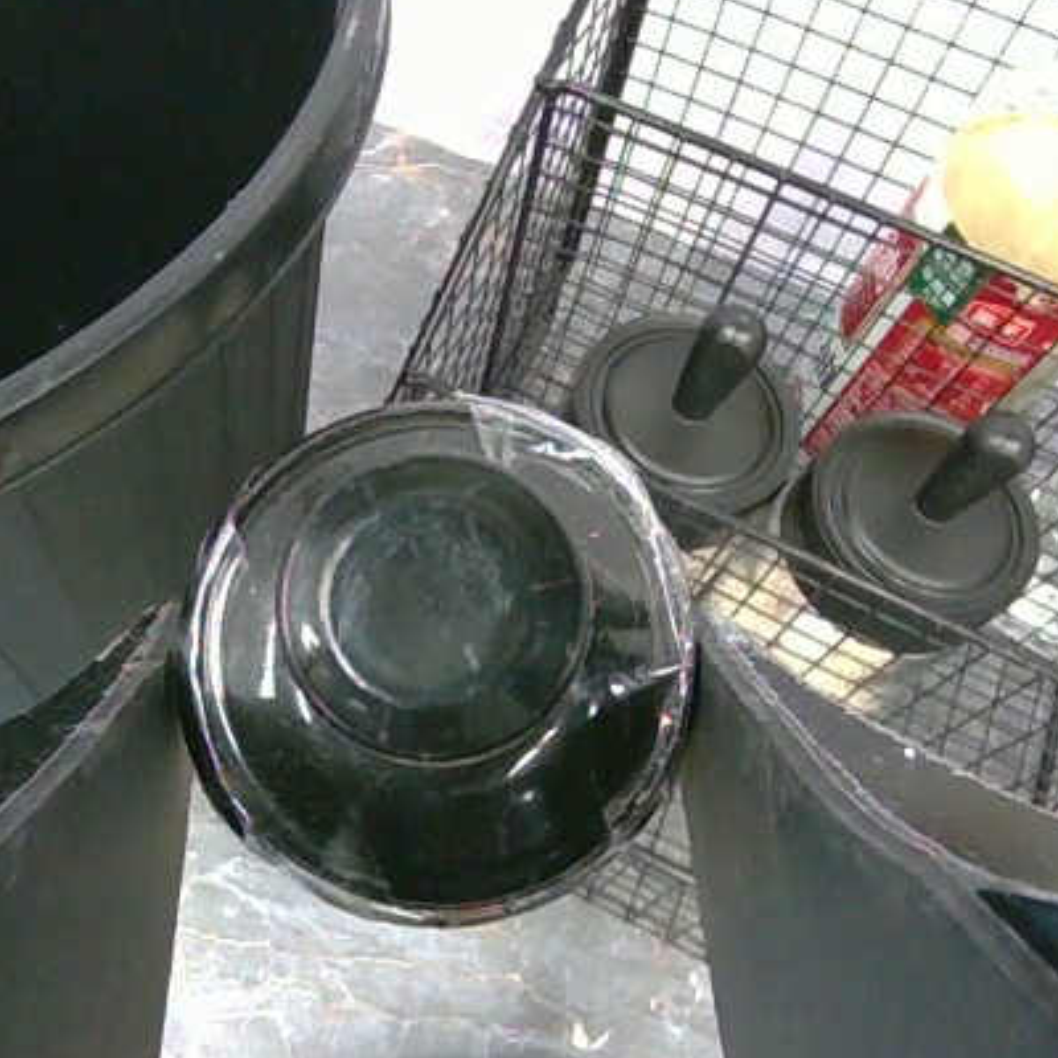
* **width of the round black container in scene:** 5.4 centimetres
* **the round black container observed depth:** 11.7 centimetres
